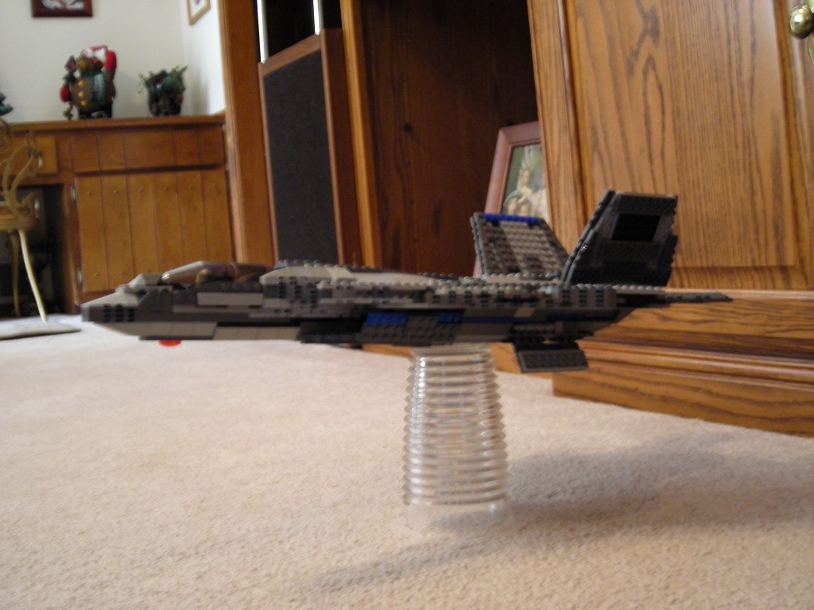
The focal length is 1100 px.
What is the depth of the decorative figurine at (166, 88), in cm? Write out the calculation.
Opposite edges: (163, 69), (163, 116)
Real span ≈ 19.3 cm
Apparent span = 116 − 69 = 47 px
Depth = focal length × real span / apparent span = 1100 × 19.3 / 47 = 451.7 cm
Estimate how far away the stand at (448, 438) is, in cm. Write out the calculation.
Opposite edges: (455, 345), (455, 530)
Real span ≈ 14.0 cm
Apparent span = 530 − 345 = 185 px
Depth = focal length × real span / apparent span = 1100 × 14.0 / 185 = 83.2 cm
